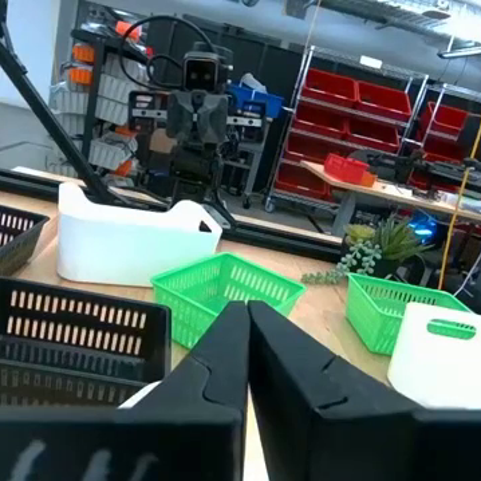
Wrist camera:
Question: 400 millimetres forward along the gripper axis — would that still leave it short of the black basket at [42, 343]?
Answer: no

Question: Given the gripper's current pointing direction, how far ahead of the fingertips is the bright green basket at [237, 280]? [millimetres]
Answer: About 378 millimetres along the axis.

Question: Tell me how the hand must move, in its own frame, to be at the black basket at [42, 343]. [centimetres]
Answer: Move the gripper 15.0 centimetres left, 15.5 centimetres down and 22.1 centimetres forward.

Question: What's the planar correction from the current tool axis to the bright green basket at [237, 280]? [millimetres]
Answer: It's 28 millimetres right and 170 millimetres down.

